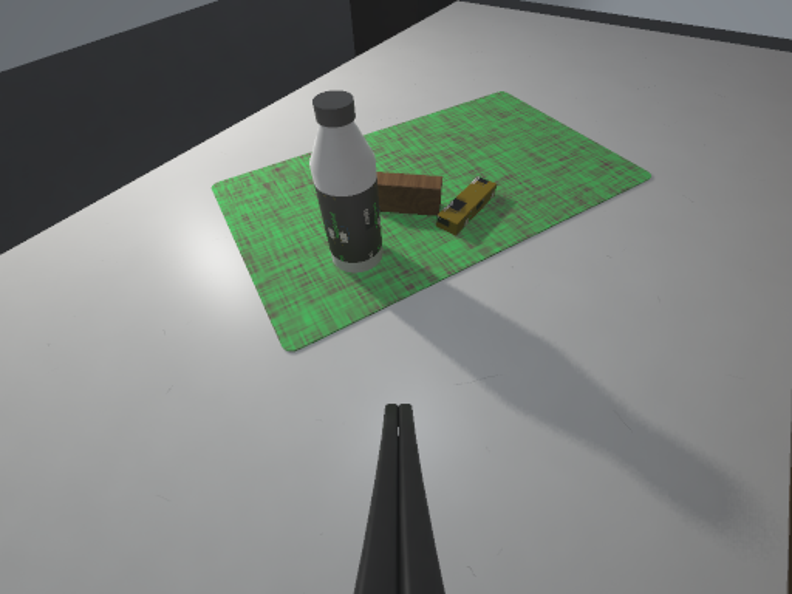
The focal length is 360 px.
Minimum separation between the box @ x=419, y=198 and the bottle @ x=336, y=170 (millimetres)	43 mm
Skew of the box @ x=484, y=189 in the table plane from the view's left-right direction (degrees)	52 deg
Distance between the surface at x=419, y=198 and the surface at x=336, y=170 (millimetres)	144 mm
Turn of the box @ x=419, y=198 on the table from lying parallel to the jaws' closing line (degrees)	9 deg
